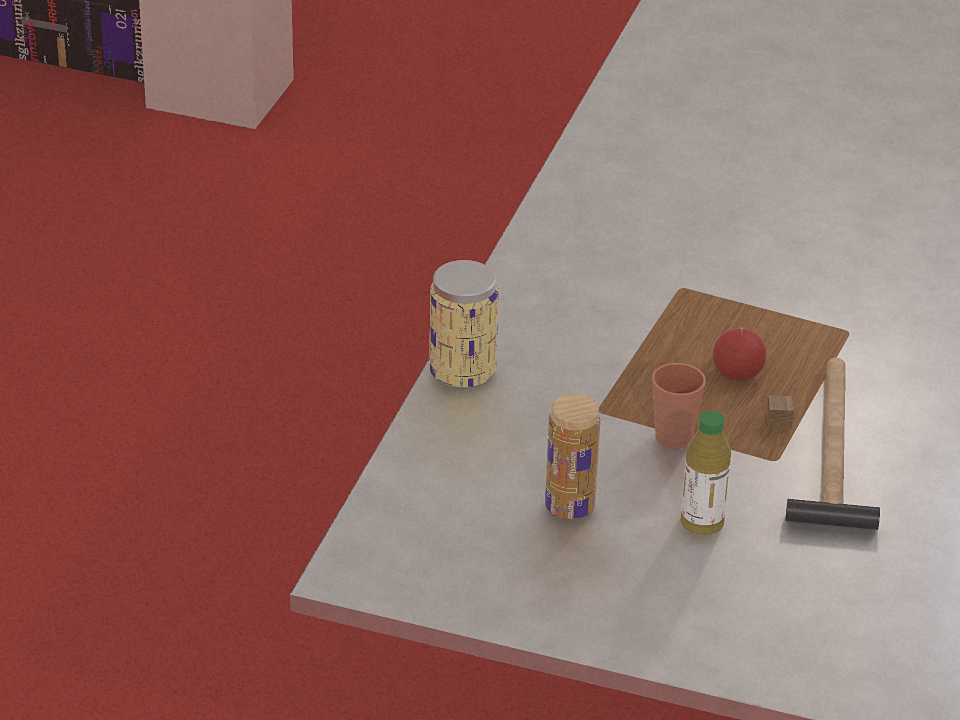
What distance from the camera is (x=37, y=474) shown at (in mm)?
4307

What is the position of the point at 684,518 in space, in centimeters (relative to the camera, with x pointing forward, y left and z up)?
(310.3, -24.4, -18.9)

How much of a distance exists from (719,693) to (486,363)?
61.8cm

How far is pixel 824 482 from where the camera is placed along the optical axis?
315.5 centimetres

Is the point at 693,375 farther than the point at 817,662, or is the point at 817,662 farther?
the point at 693,375

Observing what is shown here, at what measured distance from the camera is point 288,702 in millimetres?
3885

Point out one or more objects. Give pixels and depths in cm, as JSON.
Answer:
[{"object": "bottle", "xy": [706, 476], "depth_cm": 304.8}, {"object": "hammer", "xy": [833, 466], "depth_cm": 317.0}]

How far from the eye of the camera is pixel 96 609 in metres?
4.043

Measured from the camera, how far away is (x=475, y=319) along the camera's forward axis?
128.23 inches

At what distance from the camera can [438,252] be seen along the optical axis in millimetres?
4863

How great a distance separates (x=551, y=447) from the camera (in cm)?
306.5

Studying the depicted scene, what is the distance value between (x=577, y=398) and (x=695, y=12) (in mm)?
1253

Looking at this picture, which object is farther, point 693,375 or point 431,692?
point 431,692

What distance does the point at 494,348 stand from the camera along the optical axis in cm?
331.3

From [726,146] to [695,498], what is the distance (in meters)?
0.887

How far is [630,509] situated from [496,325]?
1.050 feet

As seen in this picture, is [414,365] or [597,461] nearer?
[597,461]

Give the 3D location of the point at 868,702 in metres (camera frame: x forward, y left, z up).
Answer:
(2.875, -0.429, -0.378)
